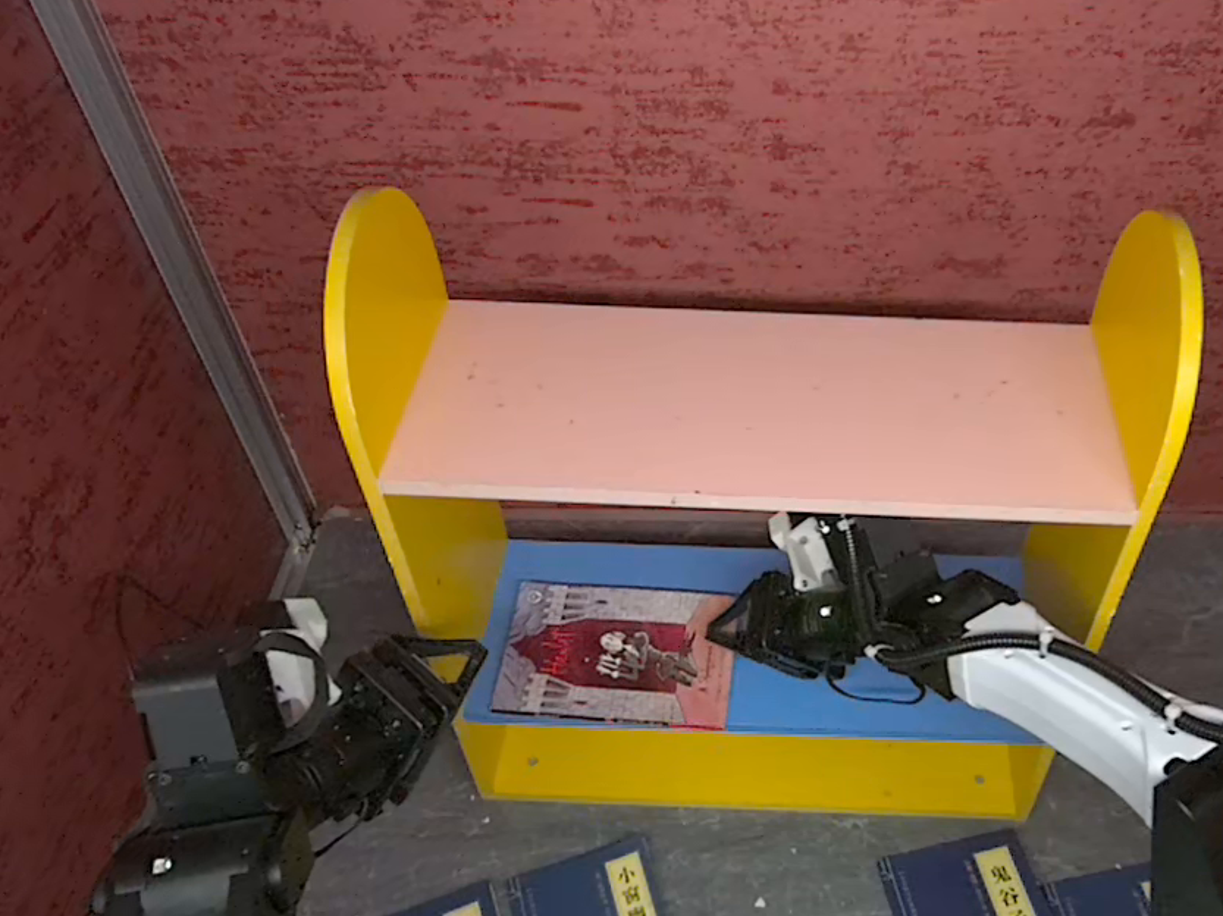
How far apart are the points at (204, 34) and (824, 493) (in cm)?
65.3
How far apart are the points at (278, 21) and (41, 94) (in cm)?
19.2
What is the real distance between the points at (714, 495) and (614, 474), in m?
0.068
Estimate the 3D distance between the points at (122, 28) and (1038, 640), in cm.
86.5
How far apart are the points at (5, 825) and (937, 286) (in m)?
0.901
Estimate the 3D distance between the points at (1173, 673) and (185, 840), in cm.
94.6
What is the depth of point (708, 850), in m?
0.971
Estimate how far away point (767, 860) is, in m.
0.964
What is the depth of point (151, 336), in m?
0.986
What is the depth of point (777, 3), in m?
0.827
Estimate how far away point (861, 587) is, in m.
0.744
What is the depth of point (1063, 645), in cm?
65.1
